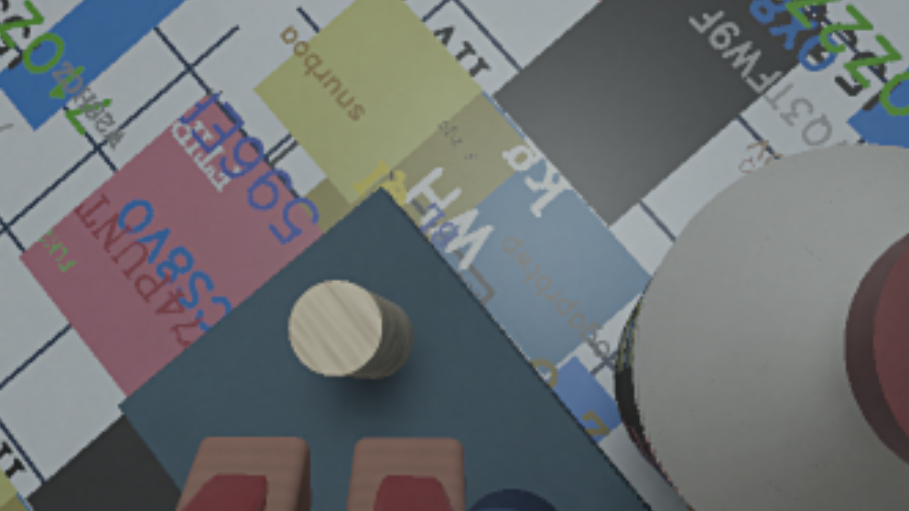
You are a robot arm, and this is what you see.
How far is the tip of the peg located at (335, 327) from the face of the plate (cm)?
4.8
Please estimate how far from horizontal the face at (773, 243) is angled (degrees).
64
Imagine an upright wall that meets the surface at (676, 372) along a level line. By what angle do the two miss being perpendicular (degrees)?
64
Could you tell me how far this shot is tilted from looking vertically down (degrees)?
9
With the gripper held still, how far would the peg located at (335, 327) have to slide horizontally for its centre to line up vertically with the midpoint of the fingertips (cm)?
3.8
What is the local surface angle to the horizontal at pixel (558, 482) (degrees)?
1
